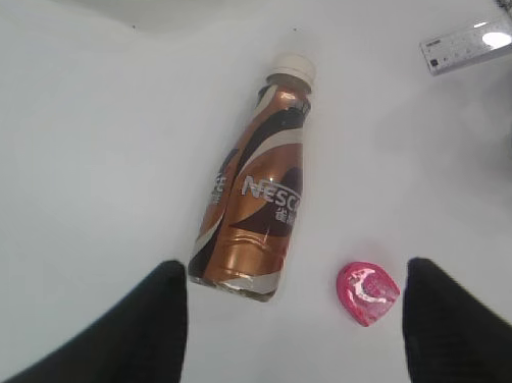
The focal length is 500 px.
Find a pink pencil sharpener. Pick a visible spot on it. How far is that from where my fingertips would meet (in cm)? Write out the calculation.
Where the fingertips would meet: at (296, 295), depth ~ 12.0 cm
Pink pencil sharpener: at (368, 293), depth ~ 34.6 cm
Ahead = object depth - fingertip depth = 34.6 - 12.0 = 22.6 cm
Right of the fingertips ~ 5.4 cm
Down from the fingertips ~ 5.8 cm
Total distance = sqrt(ahead**2 + right**2 + down**2) = sqrt(22.6**2 + 5.4**2 + 5.8**2) = 23.9 cm
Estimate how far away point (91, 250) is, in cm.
33.4
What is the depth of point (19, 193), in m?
0.332
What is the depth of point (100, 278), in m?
0.332
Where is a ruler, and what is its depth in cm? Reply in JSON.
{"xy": [470, 41], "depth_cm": 40.6}
